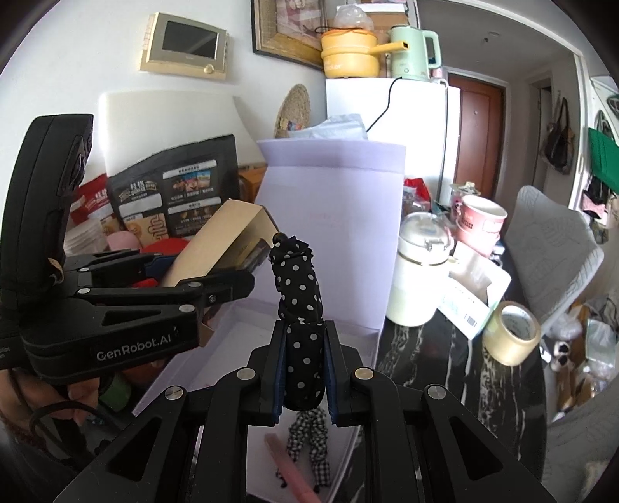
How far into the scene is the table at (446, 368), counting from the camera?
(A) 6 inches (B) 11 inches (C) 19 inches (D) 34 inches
(B) 11 inches
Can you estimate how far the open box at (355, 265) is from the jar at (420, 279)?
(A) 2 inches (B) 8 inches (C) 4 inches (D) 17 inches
(C) 4 inches
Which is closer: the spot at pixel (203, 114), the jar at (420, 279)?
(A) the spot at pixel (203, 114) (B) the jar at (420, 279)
(B) the jar at (420, 279)
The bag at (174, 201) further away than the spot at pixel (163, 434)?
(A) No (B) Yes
(B) Yes
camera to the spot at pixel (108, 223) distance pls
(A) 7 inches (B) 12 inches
(B) 12 inches
